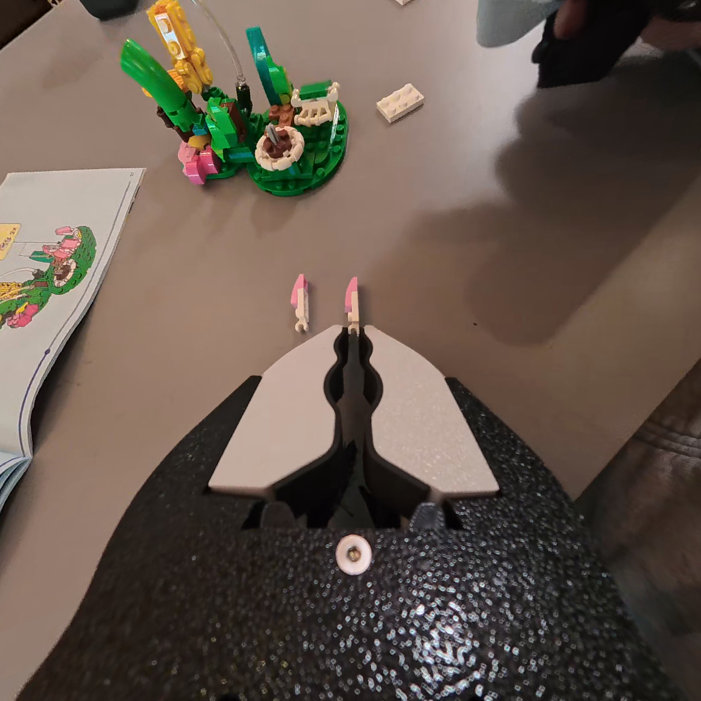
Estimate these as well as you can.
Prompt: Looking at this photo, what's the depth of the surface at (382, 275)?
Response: 15.4 centimetres

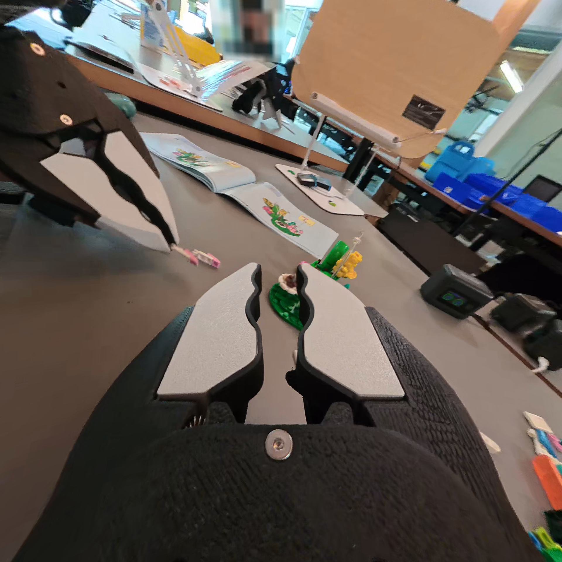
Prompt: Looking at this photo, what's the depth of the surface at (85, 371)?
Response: 13.8 centimetres

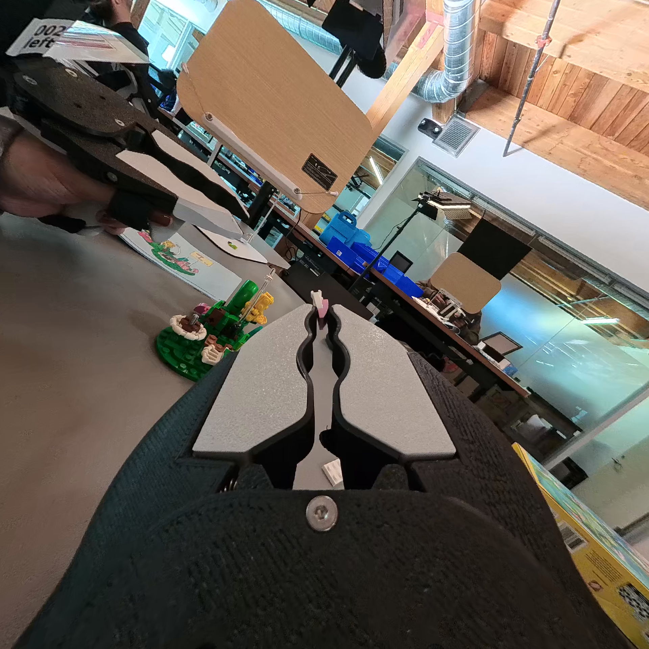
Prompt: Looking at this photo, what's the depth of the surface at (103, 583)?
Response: 4.2 centimetres

